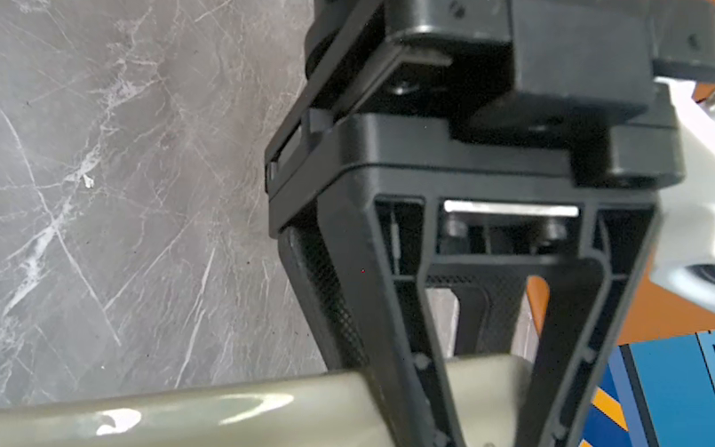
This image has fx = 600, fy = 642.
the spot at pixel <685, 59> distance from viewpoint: 109 millimetres
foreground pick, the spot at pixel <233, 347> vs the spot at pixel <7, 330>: the spot at pixel <7, 330>
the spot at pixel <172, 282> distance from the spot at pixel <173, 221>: 38 millimetres
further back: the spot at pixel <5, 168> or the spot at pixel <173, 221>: the spot at pixel <173, 221>
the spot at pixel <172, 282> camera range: 361 millimetres
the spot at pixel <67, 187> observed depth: 327 millimetres
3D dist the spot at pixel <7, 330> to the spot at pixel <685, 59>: 300 millimetres
